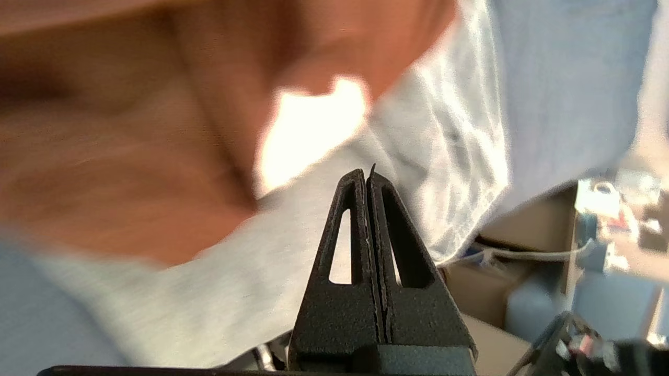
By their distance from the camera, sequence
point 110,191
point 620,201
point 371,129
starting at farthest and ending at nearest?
point 620,201 > point 371,129 > point 110,191

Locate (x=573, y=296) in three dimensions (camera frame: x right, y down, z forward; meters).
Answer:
(0.850, 0.370, 1.202)

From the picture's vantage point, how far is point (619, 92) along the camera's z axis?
85.3 cm

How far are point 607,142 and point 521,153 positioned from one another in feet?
1.820

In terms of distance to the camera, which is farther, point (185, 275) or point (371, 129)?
point (371, 129)

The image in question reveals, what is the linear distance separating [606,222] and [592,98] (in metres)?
0.541

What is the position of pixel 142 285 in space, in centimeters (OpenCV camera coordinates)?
(-10.1, 4.9, 17.9)

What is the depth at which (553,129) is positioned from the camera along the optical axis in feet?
1.961

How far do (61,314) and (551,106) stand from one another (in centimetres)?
67.4

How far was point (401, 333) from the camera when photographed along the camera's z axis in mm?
72

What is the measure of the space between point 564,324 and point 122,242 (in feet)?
1.870

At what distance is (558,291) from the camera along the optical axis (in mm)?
1161

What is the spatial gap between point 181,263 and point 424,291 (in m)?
0.153

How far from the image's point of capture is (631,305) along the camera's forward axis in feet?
3.784

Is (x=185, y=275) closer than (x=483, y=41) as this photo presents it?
Yes

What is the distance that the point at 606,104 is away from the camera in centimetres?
80.5

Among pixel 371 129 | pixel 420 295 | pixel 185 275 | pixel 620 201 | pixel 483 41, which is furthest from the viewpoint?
pixel 620 201

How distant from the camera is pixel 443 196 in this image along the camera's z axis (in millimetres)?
325

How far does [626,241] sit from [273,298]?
4.260 feet

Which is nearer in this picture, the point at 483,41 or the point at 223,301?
the point at 223,301

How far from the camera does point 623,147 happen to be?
40.19 inches

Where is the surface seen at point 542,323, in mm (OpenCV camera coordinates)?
(694, 436, 1126)

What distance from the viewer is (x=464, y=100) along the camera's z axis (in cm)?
36.4
